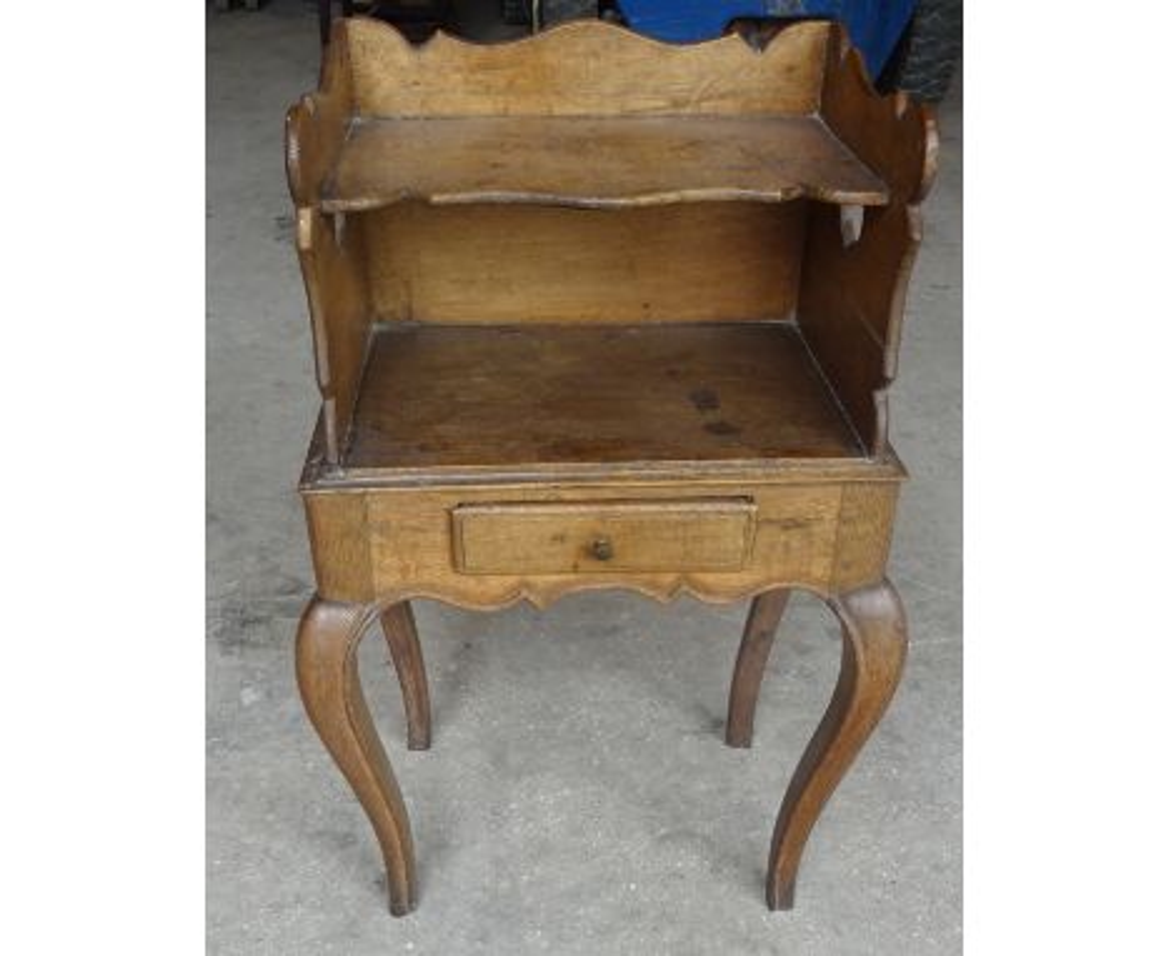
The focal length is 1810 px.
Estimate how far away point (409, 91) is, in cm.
171.1
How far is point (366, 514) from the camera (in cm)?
154.3
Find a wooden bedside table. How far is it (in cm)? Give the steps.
Pixel: (604, 356)
Edges: (401, 912), (626, 33)
Apparent size = √((626 − 401)² + (912 − 33)²) = 907 px
Real size ≈ 82.0 cm
Distance = focal length × real size / apparent size = 1810 × 82.0 / 907 = 163.6 cm
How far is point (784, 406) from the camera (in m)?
1.654
